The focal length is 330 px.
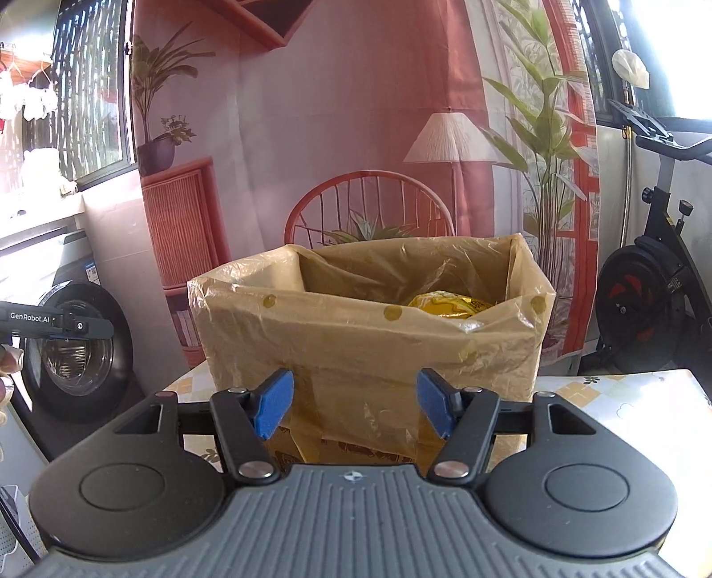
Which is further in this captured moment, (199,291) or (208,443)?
(208,443)

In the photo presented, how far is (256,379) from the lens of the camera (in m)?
0.27

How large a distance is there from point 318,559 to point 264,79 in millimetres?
786

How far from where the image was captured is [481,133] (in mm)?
678

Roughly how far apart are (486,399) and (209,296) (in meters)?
0.25

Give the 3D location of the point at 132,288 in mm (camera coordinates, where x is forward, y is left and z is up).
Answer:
(1077, 854, 18)

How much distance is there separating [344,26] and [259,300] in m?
0.69

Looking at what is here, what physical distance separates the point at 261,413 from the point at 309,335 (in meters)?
0.13

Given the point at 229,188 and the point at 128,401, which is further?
the point at 128,401

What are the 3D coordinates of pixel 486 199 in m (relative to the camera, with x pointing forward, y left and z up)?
(0.737, -0.320, 0.226)

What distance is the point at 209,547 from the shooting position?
3.5 cm

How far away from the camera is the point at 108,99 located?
102.6cm

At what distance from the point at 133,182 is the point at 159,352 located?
679mm

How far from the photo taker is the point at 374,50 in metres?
0.60

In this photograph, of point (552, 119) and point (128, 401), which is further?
point (128, 401)

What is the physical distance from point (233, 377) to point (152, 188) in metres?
0.61

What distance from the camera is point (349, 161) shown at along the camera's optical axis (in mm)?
684

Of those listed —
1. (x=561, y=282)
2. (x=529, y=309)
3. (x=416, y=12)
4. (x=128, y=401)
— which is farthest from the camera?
(x=128, y=401)

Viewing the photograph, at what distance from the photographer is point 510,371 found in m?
0.17

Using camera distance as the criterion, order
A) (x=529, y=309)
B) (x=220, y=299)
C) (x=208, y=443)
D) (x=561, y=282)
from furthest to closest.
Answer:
(x=561, y=282) > (x=208, y=443) > (x=220, y=299) > (x=529, y=309)

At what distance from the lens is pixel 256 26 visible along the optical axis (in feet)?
1.81

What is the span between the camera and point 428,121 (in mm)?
662

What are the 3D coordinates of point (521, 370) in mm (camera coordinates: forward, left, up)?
(171, -97, -45)
